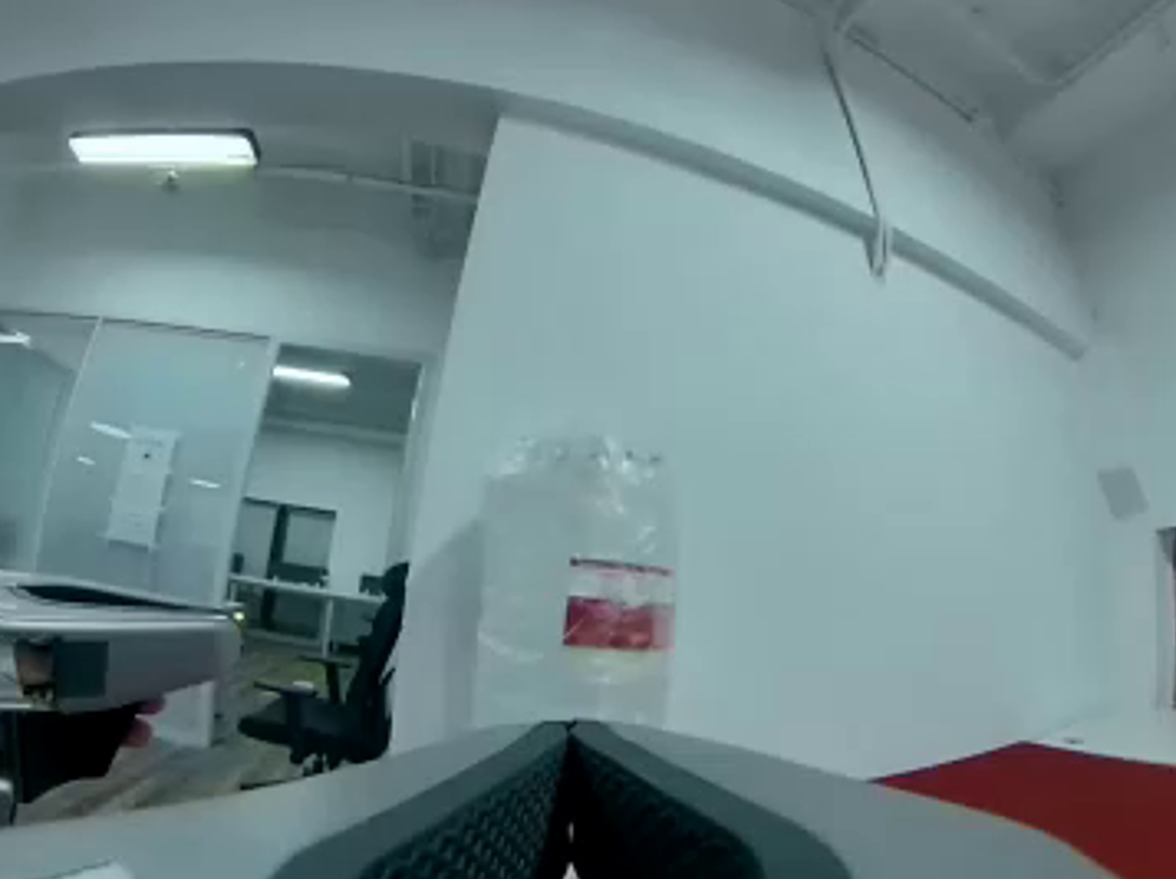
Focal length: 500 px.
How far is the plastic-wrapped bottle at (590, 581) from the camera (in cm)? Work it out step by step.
True span ≈ 21.4 cm
Endpoints: (485, 581), (673, 581)
Apparent span = 673 - 485 = 188 px
Depth = focal length * true span / apparent span = 500 * 21.4 / 188 = 56.9 cm
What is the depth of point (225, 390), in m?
2.419
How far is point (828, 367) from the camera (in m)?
0.980
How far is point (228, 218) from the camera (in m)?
2.348
